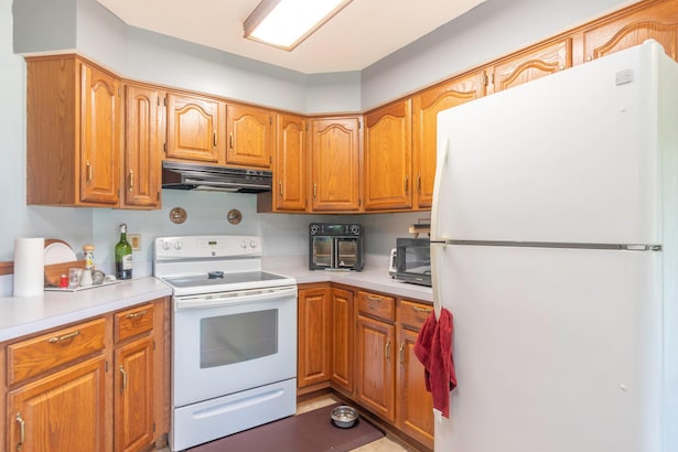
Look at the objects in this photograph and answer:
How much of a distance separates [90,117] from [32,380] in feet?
4.27

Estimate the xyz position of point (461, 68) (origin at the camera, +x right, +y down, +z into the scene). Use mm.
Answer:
(698, -897, 2150)

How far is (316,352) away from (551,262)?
184cm

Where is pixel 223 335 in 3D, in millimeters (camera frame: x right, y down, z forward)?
(-679, 643, 2185)

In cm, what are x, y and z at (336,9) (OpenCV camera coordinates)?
(-1, -107, 186)

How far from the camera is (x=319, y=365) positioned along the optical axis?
8.55 ft

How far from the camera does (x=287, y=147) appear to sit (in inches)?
111

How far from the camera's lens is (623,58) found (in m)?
0.98

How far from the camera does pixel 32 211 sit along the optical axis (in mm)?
1949

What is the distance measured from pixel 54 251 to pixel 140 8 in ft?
4.65

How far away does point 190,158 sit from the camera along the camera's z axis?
242cm

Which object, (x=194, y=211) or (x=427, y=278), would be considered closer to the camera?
(x=427, y=278)

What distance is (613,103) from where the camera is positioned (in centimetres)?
99

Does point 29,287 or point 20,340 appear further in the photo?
point 29,287

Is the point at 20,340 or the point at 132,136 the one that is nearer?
the point at 20,340

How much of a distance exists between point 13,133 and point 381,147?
6.97 feet

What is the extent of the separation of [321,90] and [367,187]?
33.7 inches

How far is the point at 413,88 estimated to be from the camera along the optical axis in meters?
2.45

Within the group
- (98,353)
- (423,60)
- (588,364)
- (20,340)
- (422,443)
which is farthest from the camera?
(423,60)

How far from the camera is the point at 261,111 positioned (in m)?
2.71

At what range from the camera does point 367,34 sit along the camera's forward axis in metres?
2.35

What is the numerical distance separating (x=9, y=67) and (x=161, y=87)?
2.37ft

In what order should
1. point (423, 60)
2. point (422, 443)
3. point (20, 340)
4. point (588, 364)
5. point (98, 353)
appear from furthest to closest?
point (423, 60) → point (422, 443) → point (98, 353) → point (20, 340) → point (588, 364)
